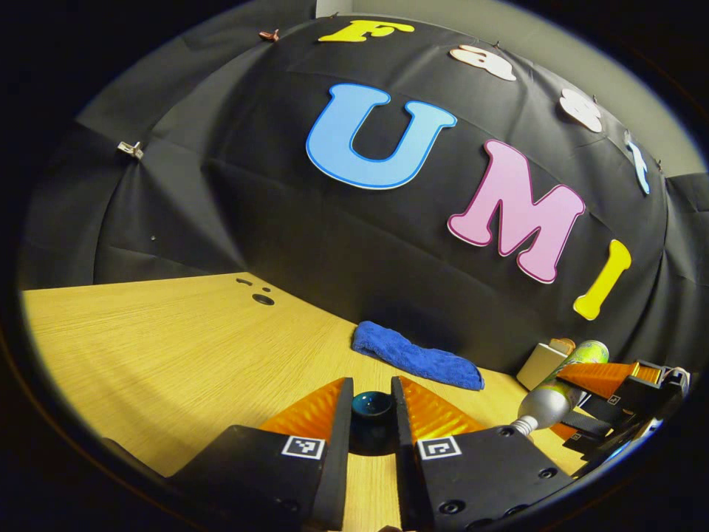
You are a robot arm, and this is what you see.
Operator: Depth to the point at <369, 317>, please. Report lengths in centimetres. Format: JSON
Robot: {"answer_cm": 58.4}
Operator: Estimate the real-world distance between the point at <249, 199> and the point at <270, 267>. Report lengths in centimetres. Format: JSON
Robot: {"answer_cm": 21.3}
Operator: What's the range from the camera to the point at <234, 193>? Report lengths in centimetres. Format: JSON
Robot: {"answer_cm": 55.6}
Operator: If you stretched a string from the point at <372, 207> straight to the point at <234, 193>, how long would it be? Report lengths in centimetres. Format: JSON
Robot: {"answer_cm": 37.5}
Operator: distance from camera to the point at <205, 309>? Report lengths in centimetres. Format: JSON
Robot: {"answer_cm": 34.8}
